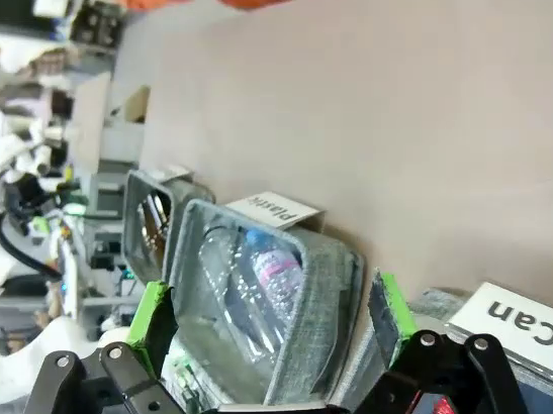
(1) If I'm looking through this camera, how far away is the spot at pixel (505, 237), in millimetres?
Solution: It's roughly 286 mm from the lens.
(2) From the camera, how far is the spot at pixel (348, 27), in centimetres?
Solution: 42.8 cm.
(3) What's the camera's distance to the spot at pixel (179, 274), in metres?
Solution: The camera is 0.577 m from the spot at pixel (179, 274).
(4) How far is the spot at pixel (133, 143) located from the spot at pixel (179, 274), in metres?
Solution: About 2.359 m apart.
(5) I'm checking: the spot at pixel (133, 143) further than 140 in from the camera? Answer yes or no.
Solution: no
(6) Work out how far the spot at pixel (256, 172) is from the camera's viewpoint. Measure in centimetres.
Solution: Depth: 56.6 cm.
